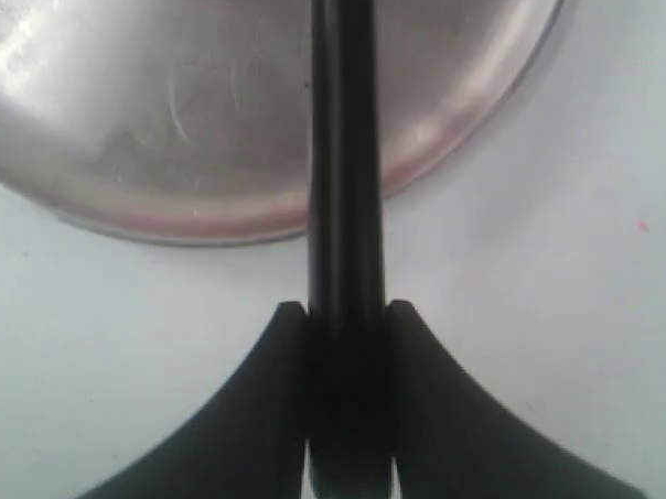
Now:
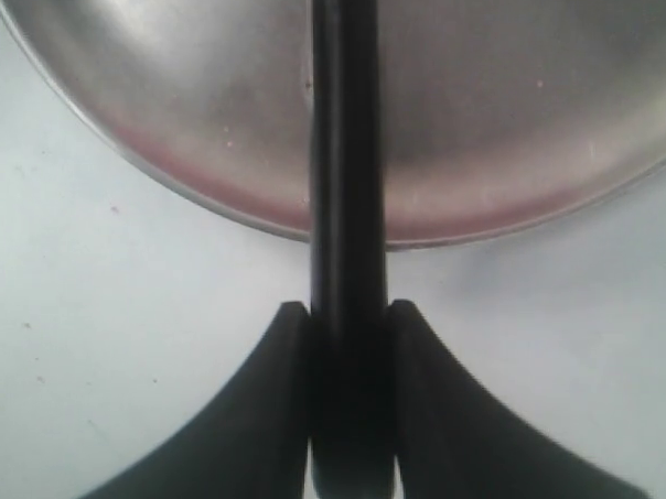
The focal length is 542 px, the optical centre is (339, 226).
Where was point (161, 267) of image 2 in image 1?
[77, 297]
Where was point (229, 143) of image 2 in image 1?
[120, 176]
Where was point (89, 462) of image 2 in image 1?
[41, 491]
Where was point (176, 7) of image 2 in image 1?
[52, 67]
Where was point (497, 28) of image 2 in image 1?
hidden
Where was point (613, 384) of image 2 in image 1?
[481, 318]
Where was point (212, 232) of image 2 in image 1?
[118, 257]
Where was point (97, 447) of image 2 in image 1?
[46, 476]
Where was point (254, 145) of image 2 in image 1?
[142, 174]
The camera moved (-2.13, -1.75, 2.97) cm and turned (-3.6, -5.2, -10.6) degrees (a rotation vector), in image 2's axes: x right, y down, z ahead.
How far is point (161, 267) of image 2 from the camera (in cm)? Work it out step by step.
Match in image 1: (77, 297)
Lens distortion: small
Corrected for the turn = (77, 297) rotated by (3.6, 5.2, 10.6) degrees = (131, 218)
Parallax in y = 218 − 267 = -49 px
Pixels from centre = 218 − 226 = -8 px
Depth = (focal length × move down − pixels from centre × move ahead) / parallax = (542 × (-1.75) − (-8) × 2.97) / (-49) = (-948.5 − (-23.76)) / (-49) = -924.74 / (-49) = 18.9 cm
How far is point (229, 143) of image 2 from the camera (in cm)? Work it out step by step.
Match in image 1: (120, 176)
Lens distortion: small
Corrected for the turn = (120, 176) rotated by (3.6, 5.2, 10.6) degrees = (189, 109)
Parallax in x = 189 − 229 = -40 px
Pixels from centre = 189 − 339 = -150 px
Depth = (focal length × move right − pixels from centre × move ahead) / parallax = (542 × (-2.13) − (-150) × 2.97) / (-40) = (-1154.46 − (-445.5)) / (-40) = -708.96 / (-40) = 17.7 cm
